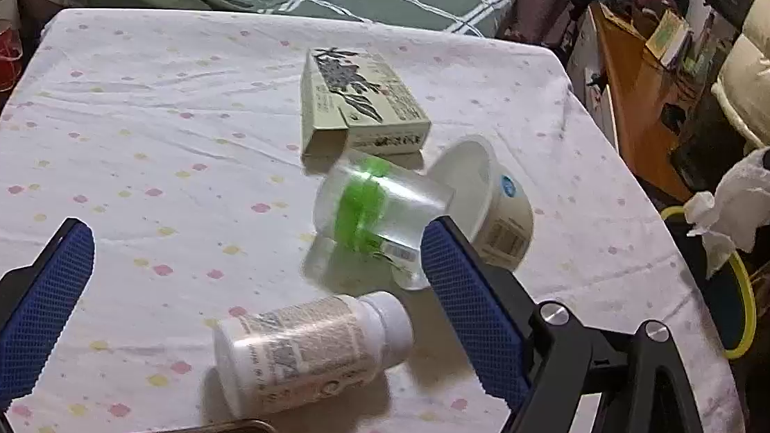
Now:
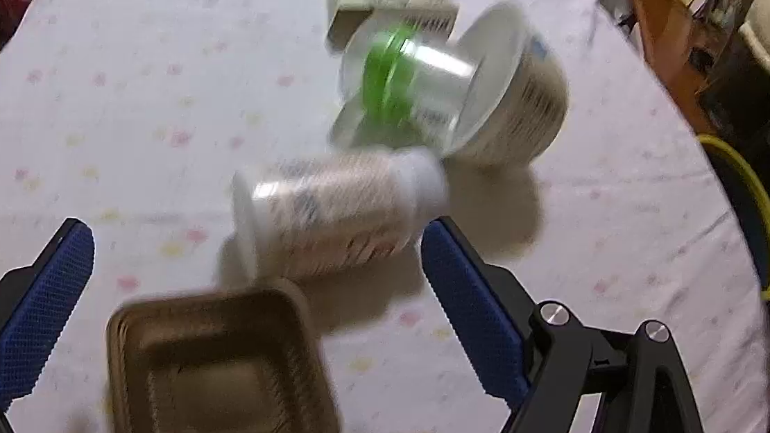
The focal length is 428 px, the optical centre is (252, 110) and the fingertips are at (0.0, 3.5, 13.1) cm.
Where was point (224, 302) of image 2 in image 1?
out of view
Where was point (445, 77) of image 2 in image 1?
[416, 210]
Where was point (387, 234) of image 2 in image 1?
[357, 375]
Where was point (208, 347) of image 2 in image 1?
out of view
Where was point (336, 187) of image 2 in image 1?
[310, 339]
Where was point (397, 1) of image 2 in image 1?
[371, 119]
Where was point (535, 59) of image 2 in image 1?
[504, 199]
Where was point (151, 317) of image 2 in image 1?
out of view
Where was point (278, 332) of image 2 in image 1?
out of view
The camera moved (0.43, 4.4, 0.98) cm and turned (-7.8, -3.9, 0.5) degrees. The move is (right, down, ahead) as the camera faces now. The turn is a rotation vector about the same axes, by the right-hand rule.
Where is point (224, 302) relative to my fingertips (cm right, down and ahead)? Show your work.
Match in image 1: out of view, so can't triangulate
Depth: about 14.6 cm
Right of the camera: about -1.0 cm
Down from the camera: about 7.0 cm
Offset = (right, down, depth) - fingertips = (-1.0, 7.0, 14.6) - (0.0, 3.5, 13.1) = (-1.0, 3.5, 1.5) cm
If I closed now, would that point be between the fingertips? no
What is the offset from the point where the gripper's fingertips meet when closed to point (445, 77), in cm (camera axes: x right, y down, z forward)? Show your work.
Match in image 1: (416, 210)
Lens distortion: too large to triangulate
Depth: about 20.8 cm
Right of the camera: about 10.2 cm
Down from the camera: about -1.7 cm
Offset = (right, down, depth) - fingertips = (10.2, -1.7, 20.8) - (0.0, 3.5, 13.1) = (10.2, -5.2, 7.7) cm
If I closed now, would that point be between the fingertips? no
